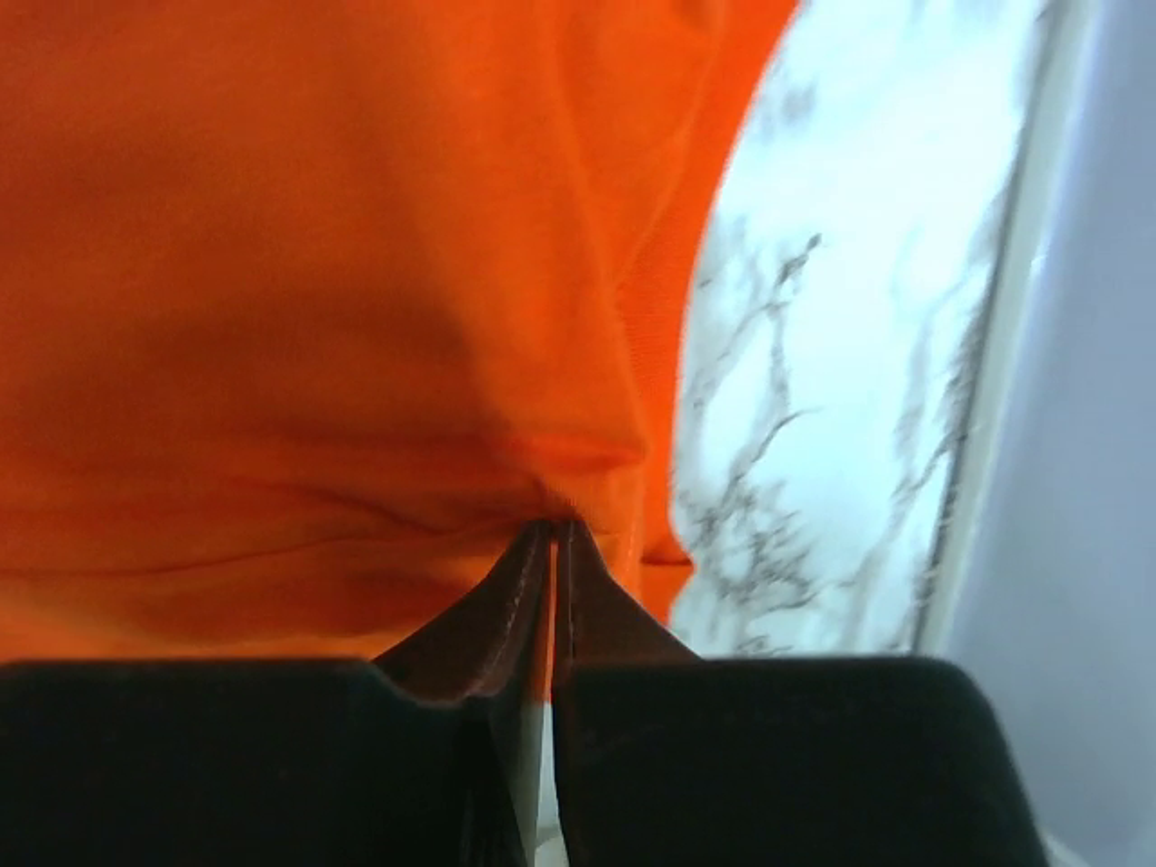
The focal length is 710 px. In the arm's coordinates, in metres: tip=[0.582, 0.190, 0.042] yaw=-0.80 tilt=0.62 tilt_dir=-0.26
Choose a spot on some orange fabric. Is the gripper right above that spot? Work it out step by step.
Orange fabric: pixel (347, 261)
Spot straight below the gripper: (511, 484)
Error right in the picture ≈ -0.028 m
Error up in the picture ≈ 0.058 m
Picture right, in the arm's axes = (cos(yaw), sin(yaw)) = (cos(-0.80), sin(-0.80)) = (0.697, -0.717)
Picture up, in the arm's axes = (-sin(yaw), cos(yaw)) = (0.717, 0.697)
Move = error right × picture right + error up × picture up = -0.028 × (0.697, -0.717) + 0.058 × (0.717, 0.697) = (0.022, 0.061) m
Goal = tip + move = (0.582, 0.190) + (0.022, 0.061) = (0.604, 0.251) m
Distance to move = √(0.022² + 0.061²) = 0.065 m
Lined up (within 0.02 m)? 0.065 ≥ 0.02, so no
